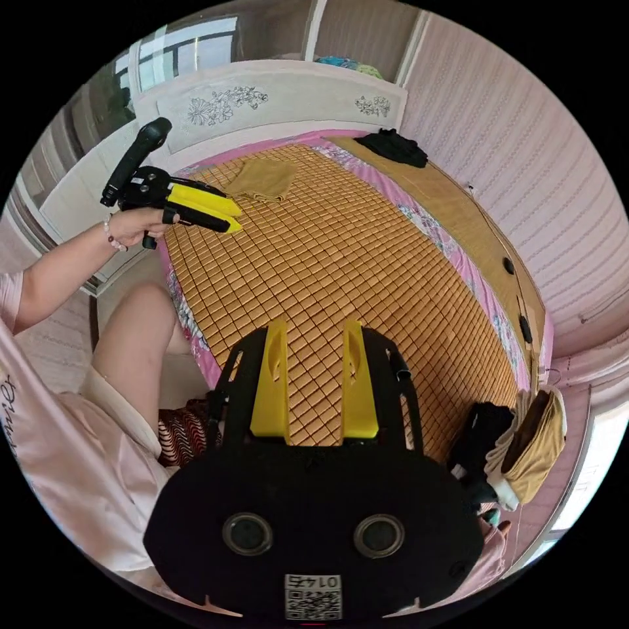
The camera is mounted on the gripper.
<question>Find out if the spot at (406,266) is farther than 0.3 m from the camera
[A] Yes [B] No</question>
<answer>A</answer>
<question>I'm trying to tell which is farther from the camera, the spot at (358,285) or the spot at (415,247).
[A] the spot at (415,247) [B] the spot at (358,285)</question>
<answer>A</answer>
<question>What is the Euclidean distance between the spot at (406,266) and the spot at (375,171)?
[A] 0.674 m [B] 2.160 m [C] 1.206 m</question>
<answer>A</answer>
